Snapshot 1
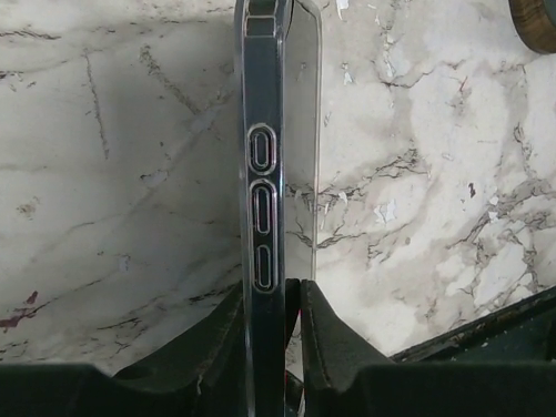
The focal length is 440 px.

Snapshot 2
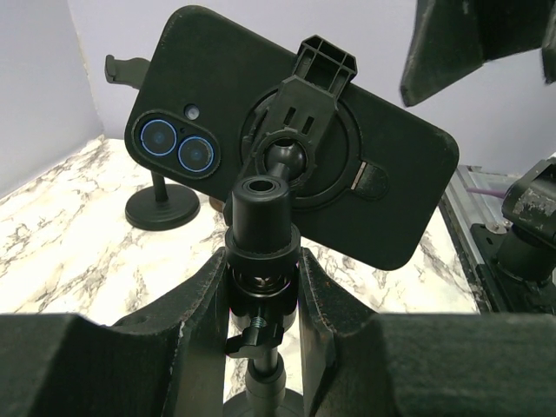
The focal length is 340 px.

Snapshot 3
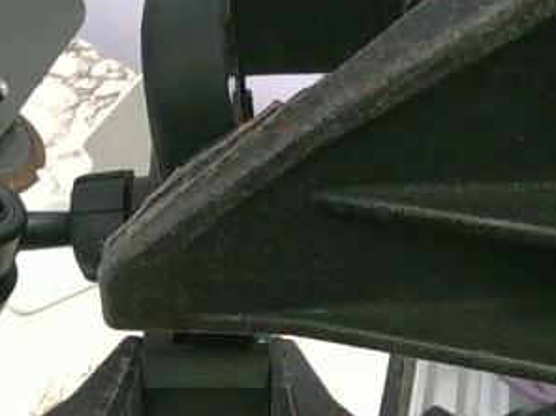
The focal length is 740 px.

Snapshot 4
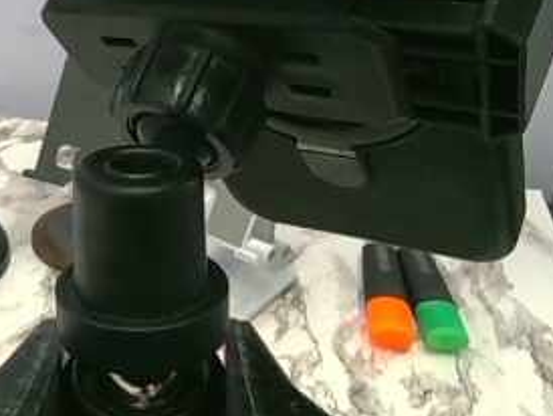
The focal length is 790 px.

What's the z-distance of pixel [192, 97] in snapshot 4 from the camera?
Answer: around 12.6 centimeters
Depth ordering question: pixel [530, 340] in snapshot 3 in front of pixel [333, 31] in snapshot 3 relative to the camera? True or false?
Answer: true
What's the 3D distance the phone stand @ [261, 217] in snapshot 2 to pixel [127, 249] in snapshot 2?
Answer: around 40.8 centimeters
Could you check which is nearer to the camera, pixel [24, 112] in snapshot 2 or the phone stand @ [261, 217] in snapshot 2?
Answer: the phone stand @ [261, 217] in snapshot 2
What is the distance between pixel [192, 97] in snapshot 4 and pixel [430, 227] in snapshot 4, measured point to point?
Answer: around 7.3 centimeters
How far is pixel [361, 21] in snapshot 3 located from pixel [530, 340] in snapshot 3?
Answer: around 9.2 centimeters
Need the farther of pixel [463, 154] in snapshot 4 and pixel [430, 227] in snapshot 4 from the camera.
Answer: pixel [430, 227] in snapshot 4
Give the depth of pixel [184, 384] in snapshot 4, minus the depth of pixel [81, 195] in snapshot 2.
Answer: -45.3 centimeters
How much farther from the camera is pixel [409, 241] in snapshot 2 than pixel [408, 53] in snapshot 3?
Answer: 8.3 centimeters
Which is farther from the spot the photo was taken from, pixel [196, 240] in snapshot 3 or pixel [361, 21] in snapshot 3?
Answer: pixel [361, 21] in snapshot 3
